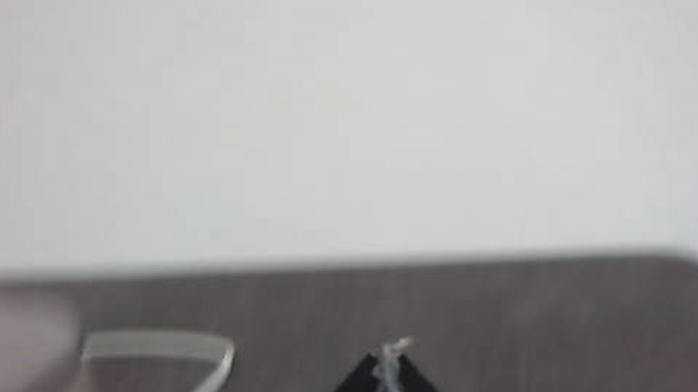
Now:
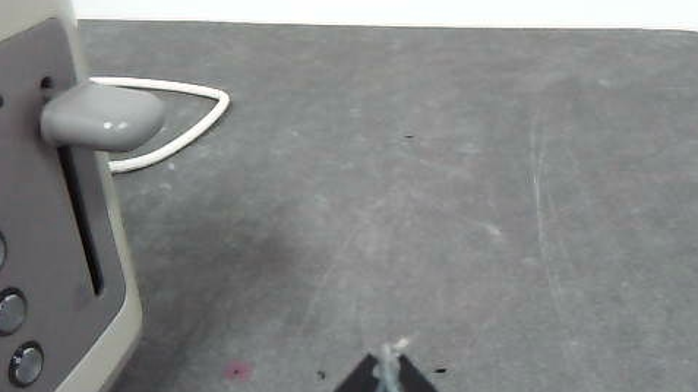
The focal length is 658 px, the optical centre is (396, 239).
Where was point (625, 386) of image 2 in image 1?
out of view
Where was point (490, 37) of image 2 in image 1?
[476, 267]
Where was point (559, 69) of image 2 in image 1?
[542, 301]
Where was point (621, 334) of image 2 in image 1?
out of view
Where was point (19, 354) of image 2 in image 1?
out of view
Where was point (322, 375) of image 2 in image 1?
out of view
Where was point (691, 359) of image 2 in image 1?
out of view
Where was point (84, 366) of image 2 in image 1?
out of view
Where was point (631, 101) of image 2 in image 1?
[612, 335]
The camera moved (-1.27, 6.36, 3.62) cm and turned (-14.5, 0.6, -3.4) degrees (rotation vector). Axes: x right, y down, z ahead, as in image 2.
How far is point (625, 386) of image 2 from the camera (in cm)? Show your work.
Same point in image 1: out of view, so can't triangulate
Estimated depth ≈ 29.2 cm
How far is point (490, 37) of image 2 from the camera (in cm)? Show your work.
Same point in image 1: (476, 267)
Lens distortion: small
With the camera's turn undone = (476, 267) rotated by (14.5, -0.6, 3.4) degrees = (474, 103)
Disparity in y = 103 - 37 = 66 px
Pixels from centre = 103 - 239 = -136 px
Depth = (focal length × move down - pixels from centre × move ahead) / disparity = (658 × 6.36 - (-136) × 3.62) / 66 = (4184.88 - (-492.32)) / 66 = 4677.2 / 66 = 70.9 cm
